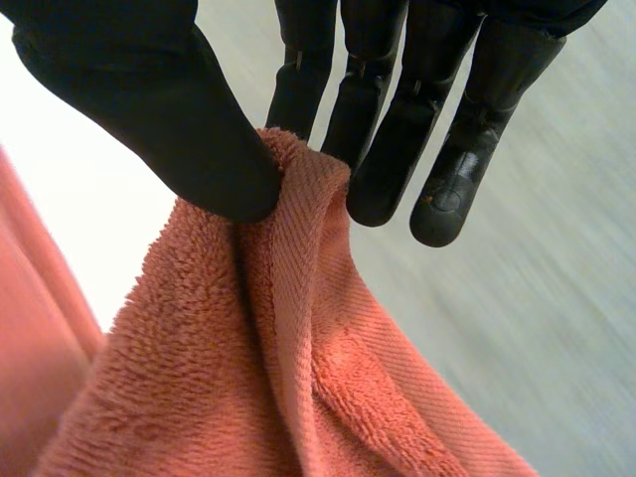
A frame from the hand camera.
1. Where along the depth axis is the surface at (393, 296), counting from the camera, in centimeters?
around 57.3 centimeters
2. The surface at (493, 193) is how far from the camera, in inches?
around 20.5 inches
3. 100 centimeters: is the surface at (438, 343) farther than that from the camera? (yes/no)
no
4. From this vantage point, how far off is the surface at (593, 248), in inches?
around 19.2 inches
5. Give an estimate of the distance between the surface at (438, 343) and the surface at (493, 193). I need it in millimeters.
around 222 millimeters
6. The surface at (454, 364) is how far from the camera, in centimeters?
around 55.4 centimeters
